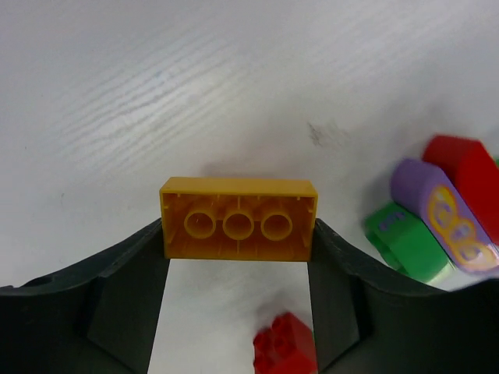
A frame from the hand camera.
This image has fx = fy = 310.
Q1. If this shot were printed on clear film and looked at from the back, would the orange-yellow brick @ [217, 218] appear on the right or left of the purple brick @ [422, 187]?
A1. Right.

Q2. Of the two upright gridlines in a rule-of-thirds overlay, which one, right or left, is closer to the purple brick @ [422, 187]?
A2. Right.

